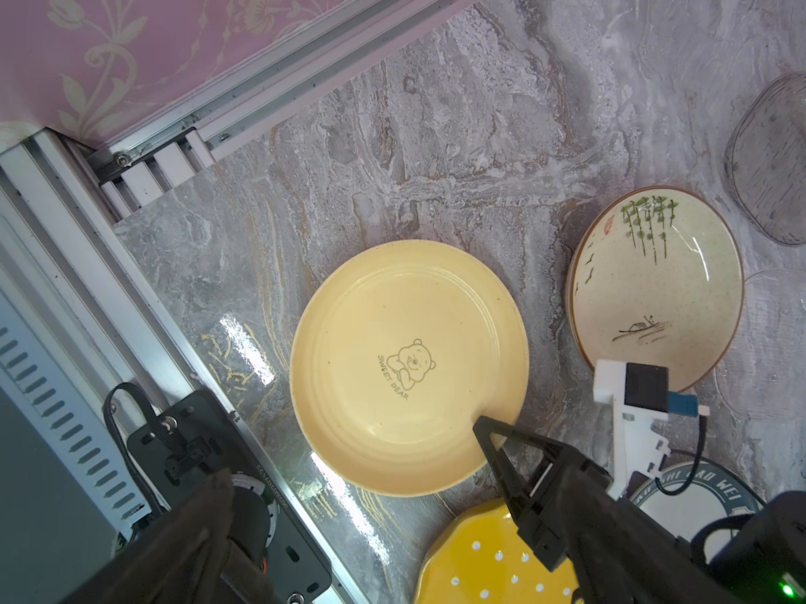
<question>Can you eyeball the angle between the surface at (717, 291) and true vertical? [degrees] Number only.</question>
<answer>42</answer>
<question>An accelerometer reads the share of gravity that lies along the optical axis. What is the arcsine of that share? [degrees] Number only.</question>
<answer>79</answer>
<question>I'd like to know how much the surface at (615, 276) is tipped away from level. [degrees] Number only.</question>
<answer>1</answer>
